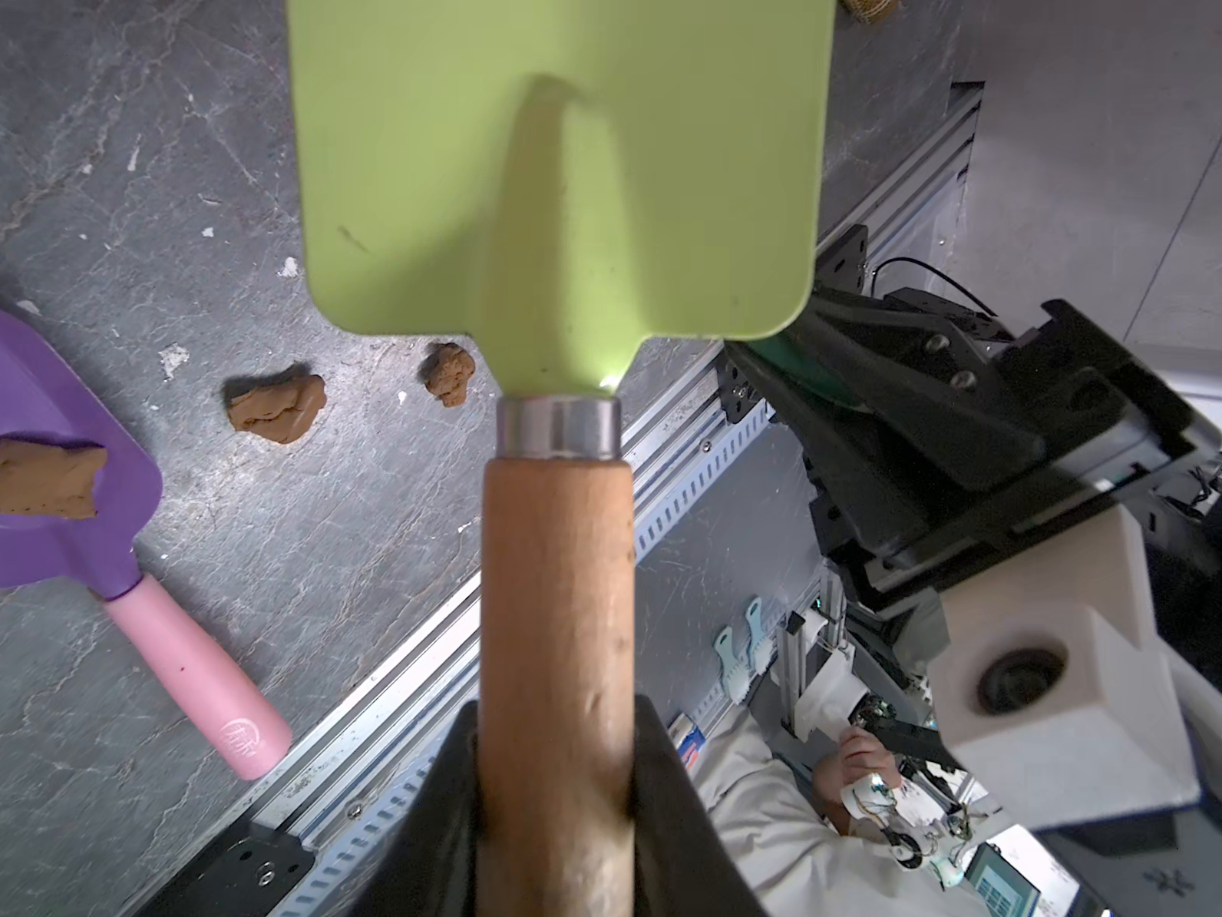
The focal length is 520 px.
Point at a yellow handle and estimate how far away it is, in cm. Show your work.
Position in the image: (554, 743)
Edges: (480, 690), (632, 690)
Size in the image = 632 - 480 = 152 px
Physical size: about 1.7 cm
Distance = focal length * physical size / size in the image = 520 * 1.7 / 152 = 5.8 cm
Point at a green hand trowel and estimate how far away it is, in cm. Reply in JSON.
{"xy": [559, 161], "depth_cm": 6.2}
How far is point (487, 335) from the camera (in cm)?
6.6
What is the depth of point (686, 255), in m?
0.064
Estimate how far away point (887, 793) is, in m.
0.836
